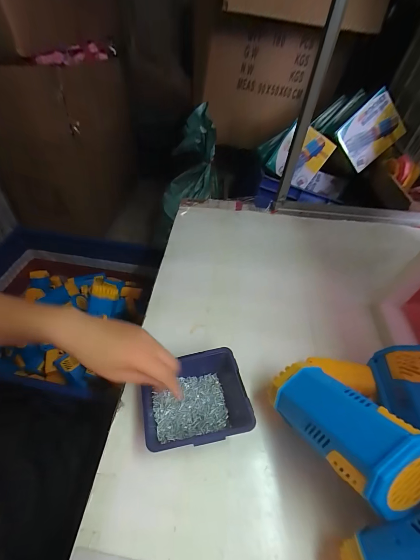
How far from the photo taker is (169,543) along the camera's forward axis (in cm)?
23.6

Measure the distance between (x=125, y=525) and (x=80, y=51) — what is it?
1.691 metres

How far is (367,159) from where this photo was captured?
3.376 ft

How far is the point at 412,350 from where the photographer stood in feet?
1.163

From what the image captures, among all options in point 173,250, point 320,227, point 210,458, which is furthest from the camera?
point 320,227

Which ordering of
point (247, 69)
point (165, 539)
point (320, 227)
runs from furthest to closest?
point (247, 69)
point (320, 227)
point (165, 539)

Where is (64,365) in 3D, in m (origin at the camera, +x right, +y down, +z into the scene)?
(-0.460, 0.272, 0.753)

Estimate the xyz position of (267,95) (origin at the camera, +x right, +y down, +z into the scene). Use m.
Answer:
(0.211, -0.714, 1.207)

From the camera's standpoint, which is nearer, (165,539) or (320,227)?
(165,539)

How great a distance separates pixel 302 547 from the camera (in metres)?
0.249

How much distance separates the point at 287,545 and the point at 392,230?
718 mm

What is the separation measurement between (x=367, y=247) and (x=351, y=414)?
0.564 m

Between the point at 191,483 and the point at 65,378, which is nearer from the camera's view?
the point at 191,483

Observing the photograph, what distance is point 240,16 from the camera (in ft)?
3.190

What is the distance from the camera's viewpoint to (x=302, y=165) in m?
1.037

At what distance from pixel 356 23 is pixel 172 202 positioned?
2.746ft

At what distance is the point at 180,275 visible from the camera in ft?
1.744

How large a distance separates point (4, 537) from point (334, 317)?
0.585m

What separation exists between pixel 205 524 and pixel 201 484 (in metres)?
0.036

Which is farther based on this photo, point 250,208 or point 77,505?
point 250,208

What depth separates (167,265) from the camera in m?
0.554

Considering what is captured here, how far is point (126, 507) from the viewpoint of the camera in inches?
9.90

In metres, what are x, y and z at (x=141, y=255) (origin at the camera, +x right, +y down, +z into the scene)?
(-0.288, -0.089, 1.079)
